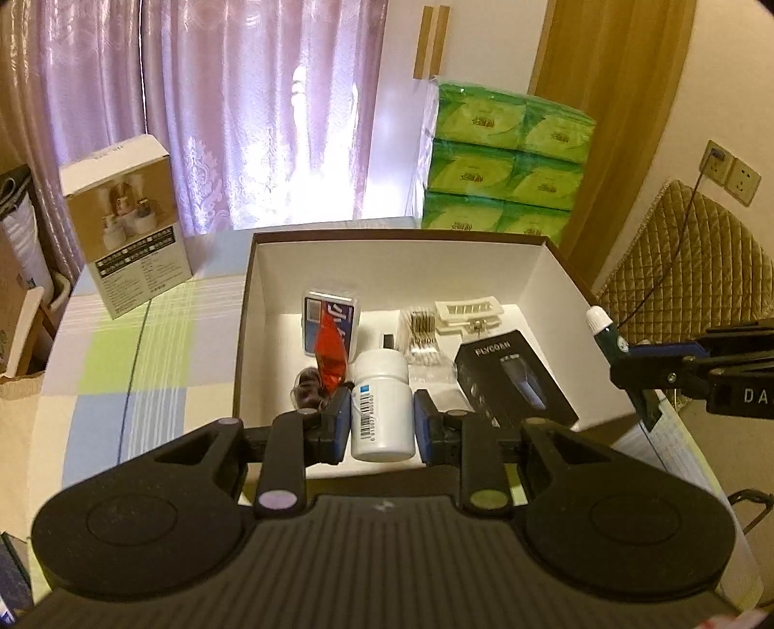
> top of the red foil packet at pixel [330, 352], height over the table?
7.1 centimeters
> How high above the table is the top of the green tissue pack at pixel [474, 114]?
24.8 centimeters
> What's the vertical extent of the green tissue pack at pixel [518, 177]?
16.0 centimeters
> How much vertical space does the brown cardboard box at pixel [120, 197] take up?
18.8 centimeters
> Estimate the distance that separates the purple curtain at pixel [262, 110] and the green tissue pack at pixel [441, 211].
95.0 centimeters
